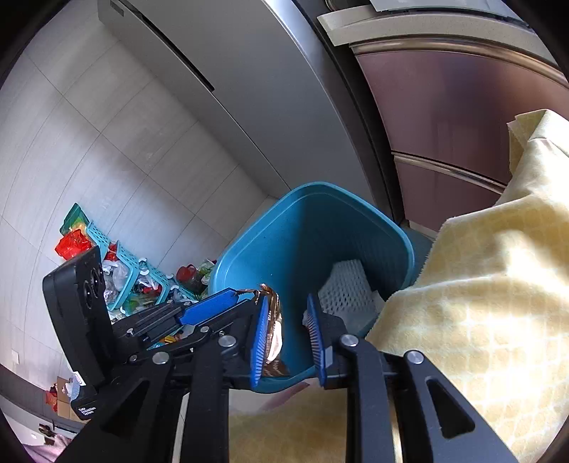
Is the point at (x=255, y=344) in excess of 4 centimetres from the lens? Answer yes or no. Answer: Yes
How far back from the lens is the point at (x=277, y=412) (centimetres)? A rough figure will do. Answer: 10 centimetres
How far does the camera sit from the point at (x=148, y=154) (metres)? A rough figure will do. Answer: 0.94 metres
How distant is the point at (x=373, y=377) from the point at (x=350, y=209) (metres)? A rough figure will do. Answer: 0.19 metres
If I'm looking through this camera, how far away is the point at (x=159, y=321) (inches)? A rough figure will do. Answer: 6 inches
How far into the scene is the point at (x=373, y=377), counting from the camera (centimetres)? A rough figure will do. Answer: 6 centimetres
